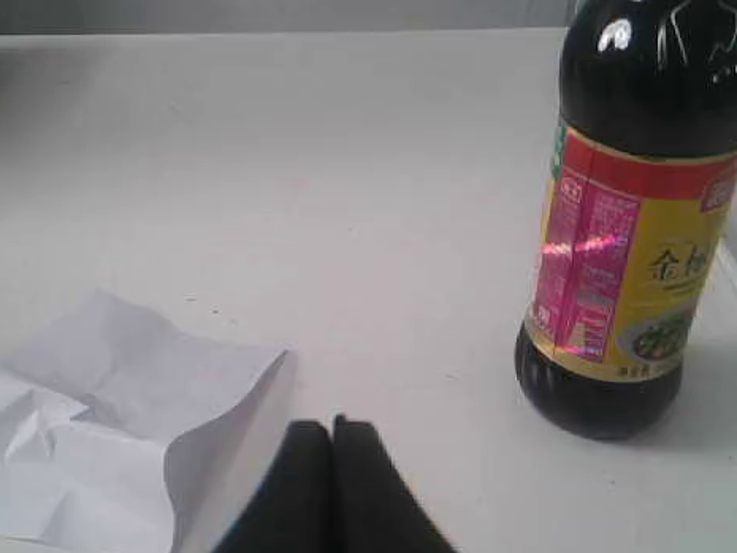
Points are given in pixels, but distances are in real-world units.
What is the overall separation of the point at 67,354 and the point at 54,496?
7.2 centimetres

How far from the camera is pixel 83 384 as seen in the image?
0.331 meters

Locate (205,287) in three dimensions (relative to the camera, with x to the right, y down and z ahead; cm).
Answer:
(-8.5, 0.6, 40.3)

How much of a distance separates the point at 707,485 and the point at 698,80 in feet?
0.532

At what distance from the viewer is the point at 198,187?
1.585 feet

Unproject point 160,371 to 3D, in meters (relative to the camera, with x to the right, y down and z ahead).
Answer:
(-0.093, 0.043, 0.346)

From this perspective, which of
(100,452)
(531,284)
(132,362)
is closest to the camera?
(100,452)

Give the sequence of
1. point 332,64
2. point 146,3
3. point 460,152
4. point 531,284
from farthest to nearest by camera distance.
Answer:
point 146,3 > point 332,64 > point 460,152 > point 531,284

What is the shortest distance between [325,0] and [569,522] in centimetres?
93.2

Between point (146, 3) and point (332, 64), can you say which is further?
point (146, 3)

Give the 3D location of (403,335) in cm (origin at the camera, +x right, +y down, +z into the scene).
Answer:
(1.7, 2.8, 37.6)

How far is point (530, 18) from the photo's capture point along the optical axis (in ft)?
3.581

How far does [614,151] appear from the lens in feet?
0.816

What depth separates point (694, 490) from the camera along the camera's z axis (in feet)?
1.011

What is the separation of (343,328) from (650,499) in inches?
5.95

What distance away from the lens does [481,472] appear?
0.312 metres

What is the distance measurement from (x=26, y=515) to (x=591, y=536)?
210 millimetres

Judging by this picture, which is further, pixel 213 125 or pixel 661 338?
pixel 213 125

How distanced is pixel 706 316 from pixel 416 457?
0.554 feet

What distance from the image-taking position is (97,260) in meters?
0.421

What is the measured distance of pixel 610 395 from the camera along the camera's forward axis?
0.307 metres

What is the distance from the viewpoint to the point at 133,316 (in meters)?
0.376

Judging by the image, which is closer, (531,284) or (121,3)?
(531,284)
